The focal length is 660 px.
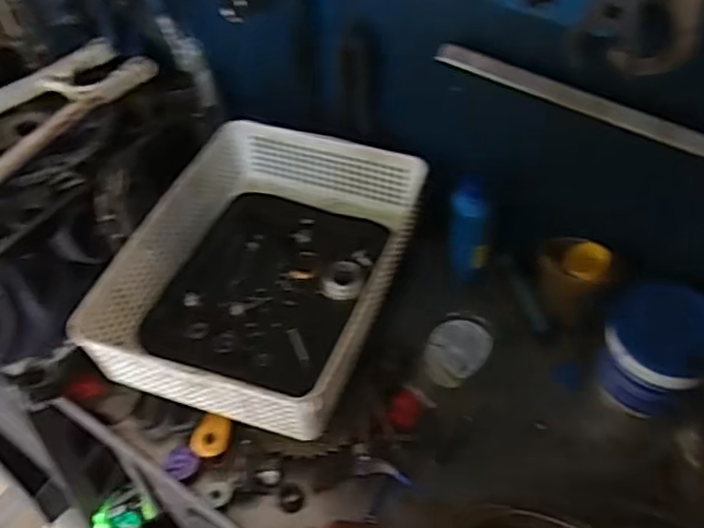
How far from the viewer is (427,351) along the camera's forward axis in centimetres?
68.8

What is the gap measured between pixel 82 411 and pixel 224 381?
196 mm

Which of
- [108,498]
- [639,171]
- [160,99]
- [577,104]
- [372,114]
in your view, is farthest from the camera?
[108,498]

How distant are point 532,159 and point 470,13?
19.6 cm

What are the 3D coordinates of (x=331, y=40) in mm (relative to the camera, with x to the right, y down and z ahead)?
(-23, -244, 723)

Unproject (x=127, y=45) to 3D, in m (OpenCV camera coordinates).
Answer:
(-0.290, -0.283, 0.860)

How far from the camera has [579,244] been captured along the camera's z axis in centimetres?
67.7

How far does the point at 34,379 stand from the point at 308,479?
284 mm

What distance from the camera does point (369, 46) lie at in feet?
2.27

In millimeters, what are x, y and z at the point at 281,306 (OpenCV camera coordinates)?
(-73, 45, 693)

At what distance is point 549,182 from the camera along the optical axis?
2.398 feet

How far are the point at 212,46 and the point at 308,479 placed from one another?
1.743 ft

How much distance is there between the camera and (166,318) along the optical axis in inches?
26.95

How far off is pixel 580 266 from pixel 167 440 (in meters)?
0.45

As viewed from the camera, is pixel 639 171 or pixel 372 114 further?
pixel 372 114

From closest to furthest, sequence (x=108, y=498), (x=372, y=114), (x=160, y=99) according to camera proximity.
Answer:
(x=372, y=114) < (x=160, y=99) < (x=108, y=498)

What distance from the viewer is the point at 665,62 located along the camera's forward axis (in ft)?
1.73

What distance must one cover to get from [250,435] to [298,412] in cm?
10.1

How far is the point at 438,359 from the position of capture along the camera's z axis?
67.6 centimetres

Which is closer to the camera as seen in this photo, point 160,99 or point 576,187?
point 576,187

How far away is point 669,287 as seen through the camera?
633 millimetres

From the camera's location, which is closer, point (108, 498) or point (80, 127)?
point (80, 127)

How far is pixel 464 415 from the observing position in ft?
2.23
